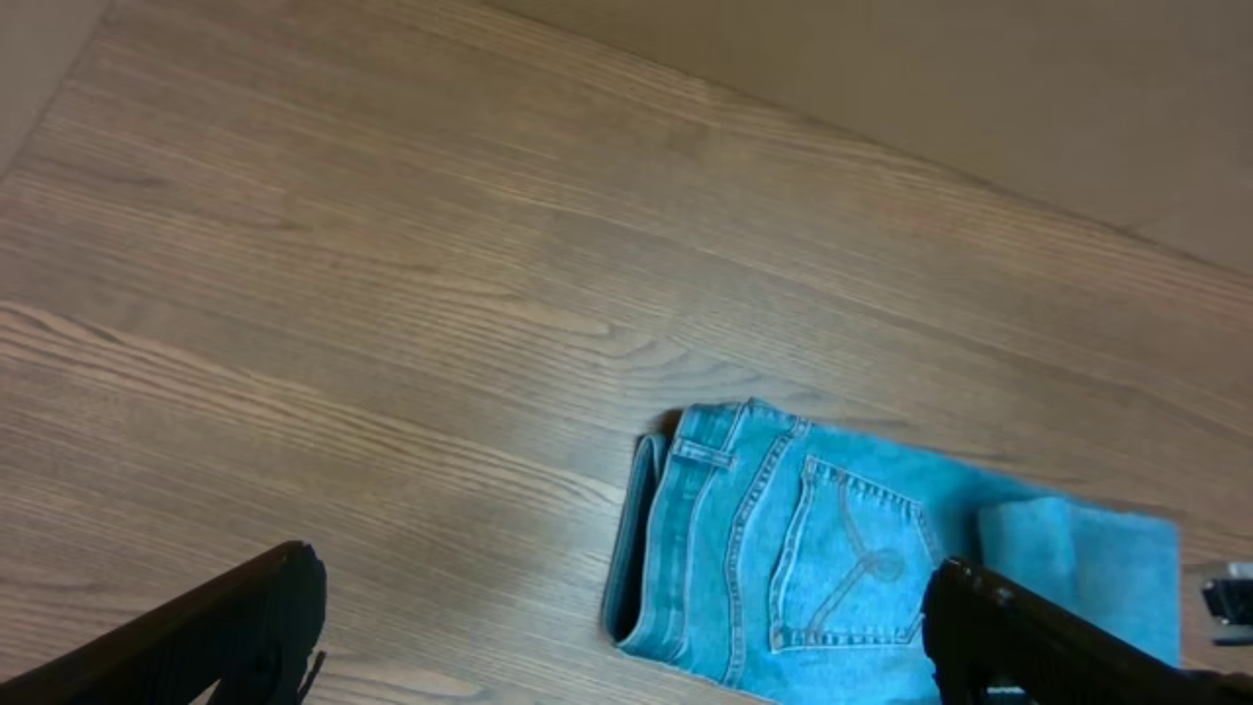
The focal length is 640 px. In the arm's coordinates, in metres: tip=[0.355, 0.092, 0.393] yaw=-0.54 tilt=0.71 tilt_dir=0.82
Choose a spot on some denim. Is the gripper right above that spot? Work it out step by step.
Denim: pixel (797, 519)
Going straight down, the gripper lands at: (532, 521)
Gap right in the picture ~ 0.201 m
Gap up in the picture ~ 0.003 m
Picture right, in the arm's axes = (cos(yaw), sin(yaw)) = (cos(-0.54), sin(-0.54)) = (0.858, -0.514)
Picture up, in the arm's axes = (-sin(yaw), cos(yaw)) = (0.514, 0.858)
Move = gap right * picture right + gap up * picture up = 0.201 * (0.858, -0.514) + 0.003 * (0.514, 0.858) = (0.174, -0.101) m
Target = tip + move = (0.355, 0.092) + (0.174, -0.101) = (0.529, -0.009) m
Length of the move = sqrt(0.174**2 + (-0.101)**2) = 0.201 m
Lined up (within 0.02 m)? 0.201 >= 0.02, so no
